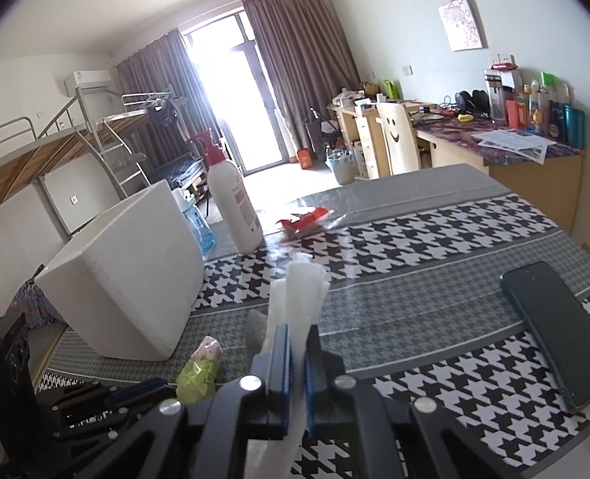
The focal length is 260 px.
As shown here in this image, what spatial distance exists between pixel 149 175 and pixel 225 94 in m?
1.629

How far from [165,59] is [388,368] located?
4.343 meters

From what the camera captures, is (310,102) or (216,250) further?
(310,102)

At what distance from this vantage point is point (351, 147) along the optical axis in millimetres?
2512

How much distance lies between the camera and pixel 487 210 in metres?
0.318

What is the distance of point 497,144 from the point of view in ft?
1.775

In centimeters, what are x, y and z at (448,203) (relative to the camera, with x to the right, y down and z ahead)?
(24.3, -6.2, 36.1)

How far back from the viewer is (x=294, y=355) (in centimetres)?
9.9

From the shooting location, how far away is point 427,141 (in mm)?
921

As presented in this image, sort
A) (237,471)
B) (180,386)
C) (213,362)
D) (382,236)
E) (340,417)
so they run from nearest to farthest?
(237,471) < (340,417) < (180,386) < (213,362) < (382,236)

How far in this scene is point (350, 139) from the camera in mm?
2481

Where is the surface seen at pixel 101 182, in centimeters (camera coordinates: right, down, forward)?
(-242.8, -78.6, 257.3)

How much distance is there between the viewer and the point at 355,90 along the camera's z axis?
3178 mm

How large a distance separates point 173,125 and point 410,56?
3.263 metres

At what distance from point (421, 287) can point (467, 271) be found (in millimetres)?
59

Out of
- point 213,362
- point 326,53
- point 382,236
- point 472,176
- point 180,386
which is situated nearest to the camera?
point 180,386

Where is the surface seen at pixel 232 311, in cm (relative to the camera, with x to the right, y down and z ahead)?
(-7.6, 8.6, 30.1)

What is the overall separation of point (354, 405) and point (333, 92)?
385.8cm

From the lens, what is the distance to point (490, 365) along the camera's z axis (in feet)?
0.483

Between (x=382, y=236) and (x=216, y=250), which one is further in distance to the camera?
(x=216, y=250)

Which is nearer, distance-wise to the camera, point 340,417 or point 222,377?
point 340,417

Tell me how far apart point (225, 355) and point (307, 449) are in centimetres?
13.5

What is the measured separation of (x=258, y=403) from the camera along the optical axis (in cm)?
6.7
